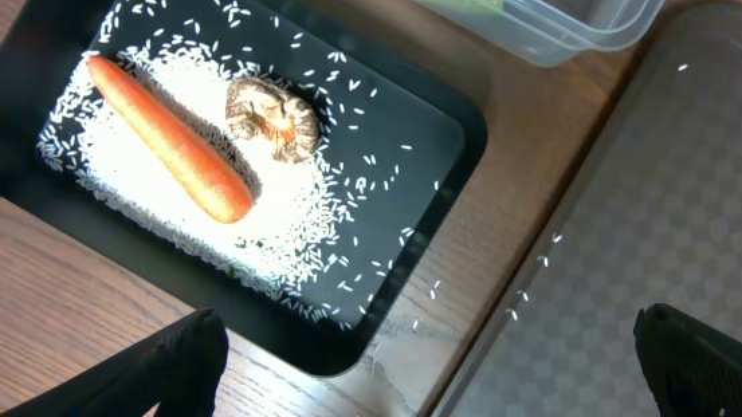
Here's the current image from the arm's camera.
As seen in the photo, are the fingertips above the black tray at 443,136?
No.
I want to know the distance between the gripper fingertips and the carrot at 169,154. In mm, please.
About 234mm.
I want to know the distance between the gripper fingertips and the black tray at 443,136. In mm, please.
About 203mm.
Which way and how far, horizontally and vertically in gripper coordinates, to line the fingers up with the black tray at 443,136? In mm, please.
Right: 7mm / down: 31mm.
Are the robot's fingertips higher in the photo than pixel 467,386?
Yes.
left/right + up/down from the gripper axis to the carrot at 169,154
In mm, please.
Left: 158mm / down: 32mm.
